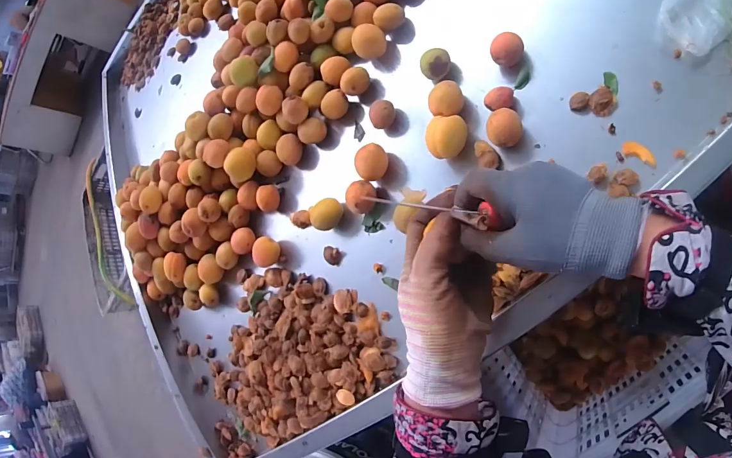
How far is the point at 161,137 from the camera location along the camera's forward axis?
0.741m

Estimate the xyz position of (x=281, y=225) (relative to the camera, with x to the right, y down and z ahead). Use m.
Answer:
(-0.117, -0.004, 0.535)

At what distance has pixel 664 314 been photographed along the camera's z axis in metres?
0.223

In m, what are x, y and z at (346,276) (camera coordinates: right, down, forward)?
(-0.024, 0.056, 0.473)

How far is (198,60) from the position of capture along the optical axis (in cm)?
69.5

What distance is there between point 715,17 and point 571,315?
549 millimetres

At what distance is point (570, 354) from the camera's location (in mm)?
621

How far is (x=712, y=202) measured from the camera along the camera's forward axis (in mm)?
377

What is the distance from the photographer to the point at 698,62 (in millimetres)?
271

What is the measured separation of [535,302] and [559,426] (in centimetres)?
46.2

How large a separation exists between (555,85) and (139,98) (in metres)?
0.908

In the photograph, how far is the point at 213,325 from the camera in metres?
0.605

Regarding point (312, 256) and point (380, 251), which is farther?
point (312, 256)

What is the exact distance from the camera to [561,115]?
1.154 ft

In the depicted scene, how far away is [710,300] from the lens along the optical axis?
178mm

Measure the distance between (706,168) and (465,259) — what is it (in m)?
0.224

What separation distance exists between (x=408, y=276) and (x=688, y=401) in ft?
1.448

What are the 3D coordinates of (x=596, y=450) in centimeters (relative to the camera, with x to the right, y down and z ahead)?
(31.8, 34.3, 44.5)

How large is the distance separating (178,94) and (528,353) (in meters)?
0.867
